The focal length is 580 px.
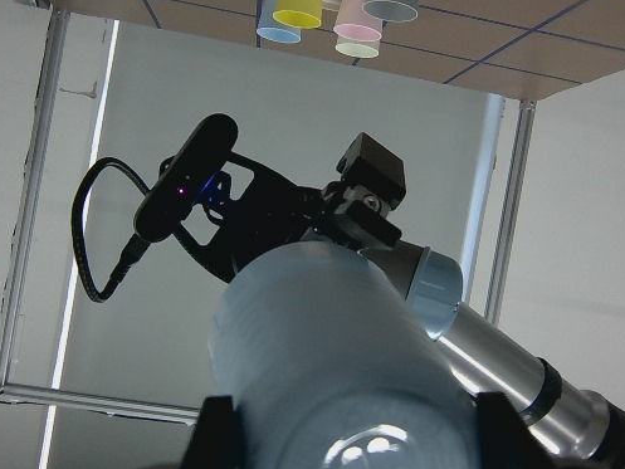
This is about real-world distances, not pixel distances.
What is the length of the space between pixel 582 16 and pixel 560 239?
6.365 ft

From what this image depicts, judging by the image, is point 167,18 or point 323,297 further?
point 167,18

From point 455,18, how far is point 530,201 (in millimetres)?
1823

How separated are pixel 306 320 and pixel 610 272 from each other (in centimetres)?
289.5

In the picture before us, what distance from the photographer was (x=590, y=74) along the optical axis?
3.870ft

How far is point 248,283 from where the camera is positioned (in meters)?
0.184

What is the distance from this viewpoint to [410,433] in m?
0.130

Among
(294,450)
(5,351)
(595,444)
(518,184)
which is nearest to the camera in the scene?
(294,450)

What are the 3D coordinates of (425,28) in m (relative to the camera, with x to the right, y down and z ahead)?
(0.210, -0.383, 1.074)

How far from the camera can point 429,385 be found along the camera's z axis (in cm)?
13.2

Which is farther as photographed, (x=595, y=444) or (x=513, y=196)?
(x=513, y=196)

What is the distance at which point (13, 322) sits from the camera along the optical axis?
4.510 ft

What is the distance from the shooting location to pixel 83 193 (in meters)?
0.317

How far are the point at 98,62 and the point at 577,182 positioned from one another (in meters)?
2.191

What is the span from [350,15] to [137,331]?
6.552ft

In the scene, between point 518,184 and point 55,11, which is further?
point 518,184

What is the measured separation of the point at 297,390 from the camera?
0.130m

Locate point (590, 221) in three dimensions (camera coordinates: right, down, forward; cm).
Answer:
(126.8, -5.8, 267.2)

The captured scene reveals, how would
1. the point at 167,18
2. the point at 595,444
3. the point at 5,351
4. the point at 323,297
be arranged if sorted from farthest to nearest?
the point at 5,351 → the point at 167,18 → the point at 595,444 → the point at 323,297

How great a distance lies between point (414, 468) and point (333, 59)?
1.337 meters

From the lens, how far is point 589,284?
2.694 m

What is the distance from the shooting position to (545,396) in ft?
2.053

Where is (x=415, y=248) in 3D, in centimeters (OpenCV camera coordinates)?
(8.5, 1.1, 48.5)
